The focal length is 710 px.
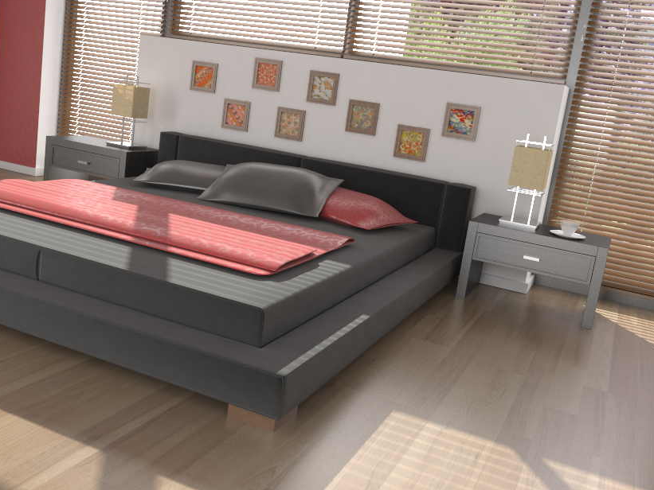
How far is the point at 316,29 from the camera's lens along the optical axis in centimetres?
477

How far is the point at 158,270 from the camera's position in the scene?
2442mm

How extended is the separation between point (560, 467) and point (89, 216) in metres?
2.00

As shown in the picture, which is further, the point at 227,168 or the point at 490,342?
the point at 227,168

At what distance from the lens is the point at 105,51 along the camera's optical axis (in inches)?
214

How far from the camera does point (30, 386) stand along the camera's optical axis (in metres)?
2.14

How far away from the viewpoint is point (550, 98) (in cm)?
393

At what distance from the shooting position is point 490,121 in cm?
408

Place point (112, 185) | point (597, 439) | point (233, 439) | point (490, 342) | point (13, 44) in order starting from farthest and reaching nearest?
1. point (13, 44)
2. point (112, 185)
3. point (490, 342)
4. point (597, 439)
5. point (233, 439)

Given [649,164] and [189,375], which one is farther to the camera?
[649,164]

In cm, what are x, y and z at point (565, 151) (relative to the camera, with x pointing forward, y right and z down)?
(420, 141, -56)

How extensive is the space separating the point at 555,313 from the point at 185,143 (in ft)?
8.43

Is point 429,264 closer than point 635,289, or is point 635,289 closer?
point 429,264

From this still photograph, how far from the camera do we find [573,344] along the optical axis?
10.9 ft

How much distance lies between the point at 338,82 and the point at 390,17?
0.57 meters

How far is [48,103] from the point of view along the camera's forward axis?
561cm

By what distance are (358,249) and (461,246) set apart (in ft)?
3.47

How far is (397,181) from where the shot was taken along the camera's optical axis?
4158 mm

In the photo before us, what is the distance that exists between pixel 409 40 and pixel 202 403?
10.0 feet

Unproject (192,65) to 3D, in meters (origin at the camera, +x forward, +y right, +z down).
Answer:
(4.80, -0.92, -1.23)

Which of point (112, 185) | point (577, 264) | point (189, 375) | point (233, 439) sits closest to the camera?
point (233, 439)

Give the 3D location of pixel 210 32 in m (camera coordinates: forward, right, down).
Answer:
(5.02, -0.84, -1.53)

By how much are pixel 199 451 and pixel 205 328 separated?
0.47 m
